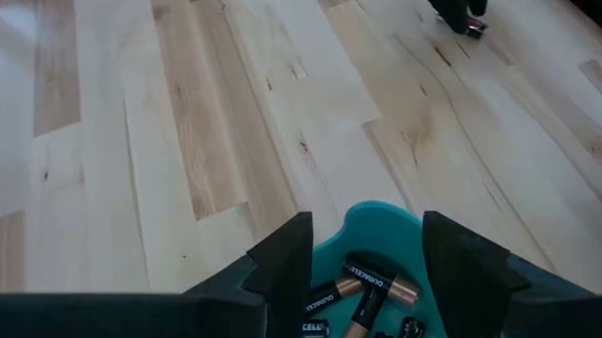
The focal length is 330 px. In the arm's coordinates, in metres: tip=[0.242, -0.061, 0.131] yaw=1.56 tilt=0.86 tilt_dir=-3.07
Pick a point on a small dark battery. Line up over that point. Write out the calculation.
Small dark battery: pixel (315, 332)
Spot straight below the gripper: (368, 286)
Error right in the image ~ -0.034 m
Error up in the image ~ -0.025 m
Image right, in the arm's axes = (cos(yaw), sin(yaw)) = (cos(1.56), sin(1.56)) = (0.011, 1.000)
Image up, in the arm's axes = (-sin(yaw), cos(yaw)) = (-1.000, 0.011)
Move = error right * image right + error up * image up = -0.034 * (0.011, 1.000) + (-0.025) * (-1.000, 0.011) = (0.025, -0.034) m
Target = tip + move = (0.242, -0.061) + (0.025, -0.034) = (0.267, -0.095) m
Distance to move = sqrt(0.025**2 + (-0.034)**2) = 0.042 m
Lined up to begin with (within 0.02 m)? 0.042 >= 0.02, so no
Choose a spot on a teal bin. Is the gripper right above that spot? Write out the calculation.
Teal bin: pixel (382, 229)
Spot straight below the gripper: (368, 286)
Error right in the image ~ 0.010 m
Error up in the image ~ 0.025 m
Image right, in the arm's axes = (cos(yaw), sin(yaw)) = (cos(1.56), sin(1.56)) = (0.011, 1.000)
Image up, in the arm's axes = (-sin(yaw), cos(yaw)) = (-1.000, 0.011)
Move = error right * image right + error up * image up = 0.010 * (0.011, 1.000) + 0.025 * (-1.000, 0.011) = (-0.025, 0.010) m
Target = tip + move = (0.242, -0.061) + (-0.025, 0.010) = (0.217, -0.051) m
Distance to move = sqrt((-0.025)**2 + 0.010**2) = 0.027 m
Lined up (within 0.02 m)? 0.027 >= 0.02, so no
